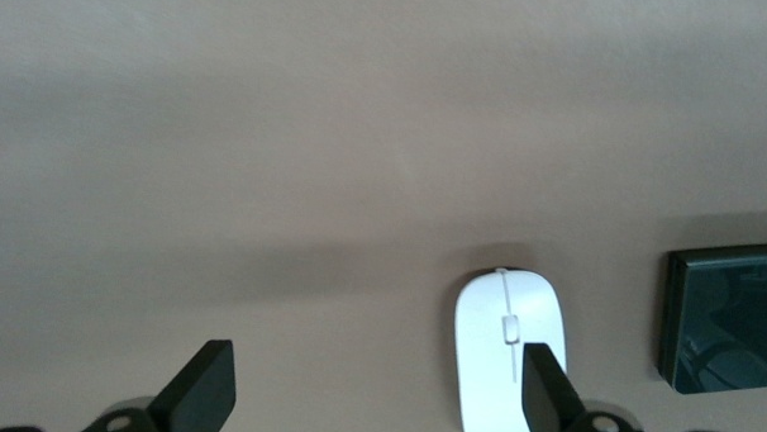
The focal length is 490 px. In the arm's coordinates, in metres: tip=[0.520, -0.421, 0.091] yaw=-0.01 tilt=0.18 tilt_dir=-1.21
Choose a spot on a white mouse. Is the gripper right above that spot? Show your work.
White mouse: at (508, 308)
Spot straight below the gripper: (376, 258)
Error right in the picture ~ 0.065 m
Error up in the picture ~ -0.024 m
Picture right, in the arm's axes = (cos(yaw), sin(yaw)) = (cos(-0.01), sin(-0.01)) = (1.000, -0.010)
Picture up, in the arm's axes = (-sin(yaw), cos(yaw)) = (0.010, 1.000)
Move = error right * picture right + error up * picture up = 0.065 * (1.000, -0.010) + (-0.024) * (0.010, 1.000) = (0.065, -0.025) m
New position = tip + move = (0.520, -0.421) + (0.065, -0.025) = (0.585, -0.446) m
Length of the move = sqrt(0.065**2 + (-0.025)**2) = 0.070 m
Lined up (within 0.02 m)? 0.070 >= 0.02, so no
